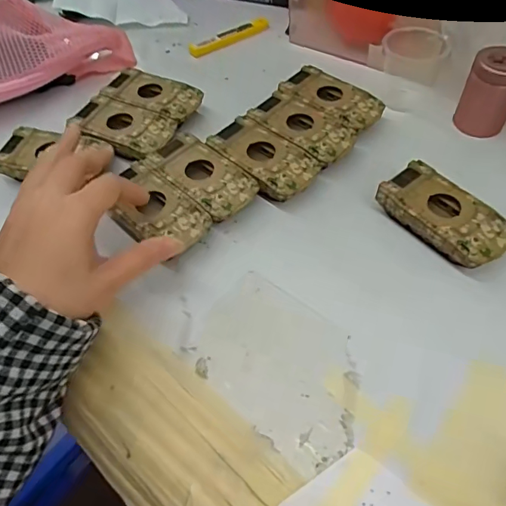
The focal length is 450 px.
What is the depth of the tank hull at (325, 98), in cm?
43.2
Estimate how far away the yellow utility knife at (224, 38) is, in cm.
52.6
